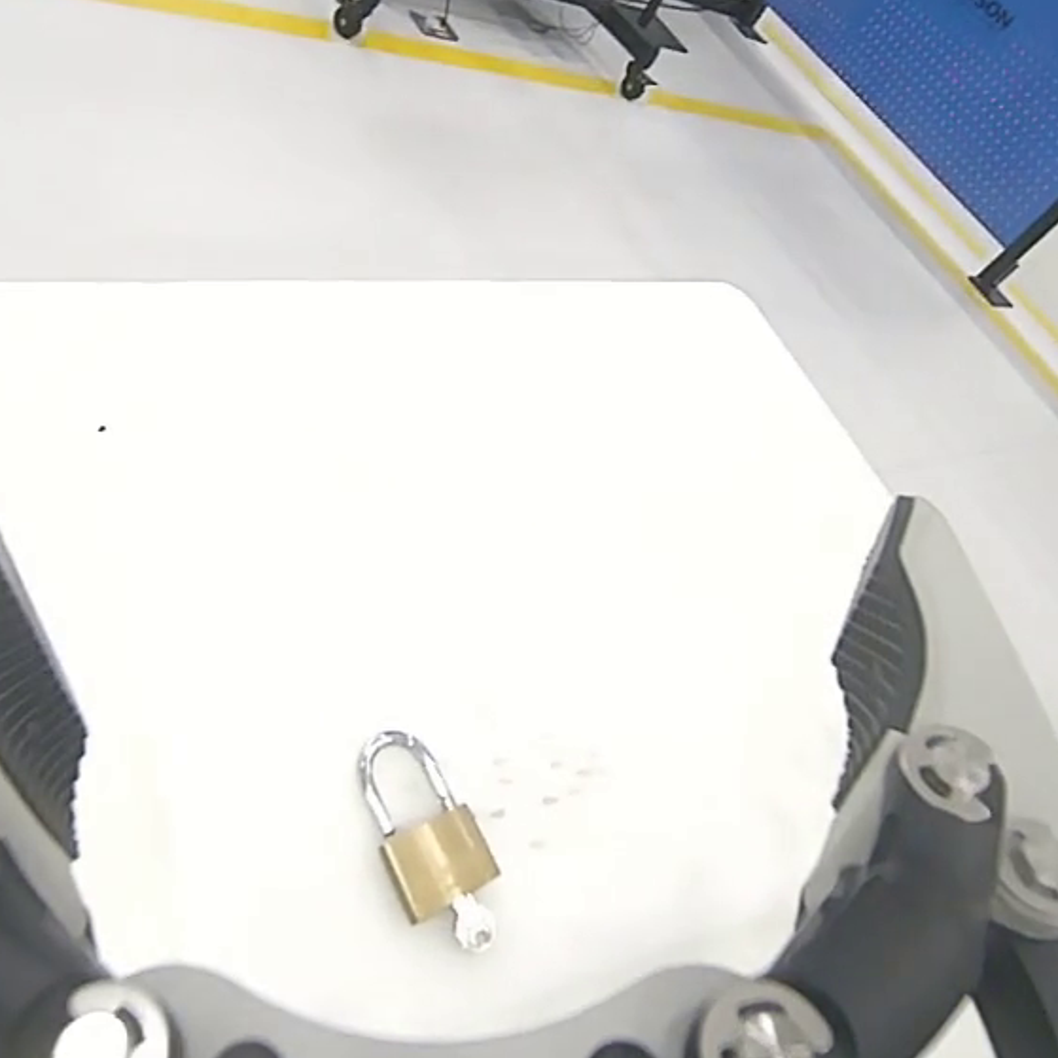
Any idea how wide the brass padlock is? Approximately 4.3 cm.
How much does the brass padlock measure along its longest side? 9.7 cm or so.
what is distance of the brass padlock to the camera Roughly 37.4 cm from the viewpoint.
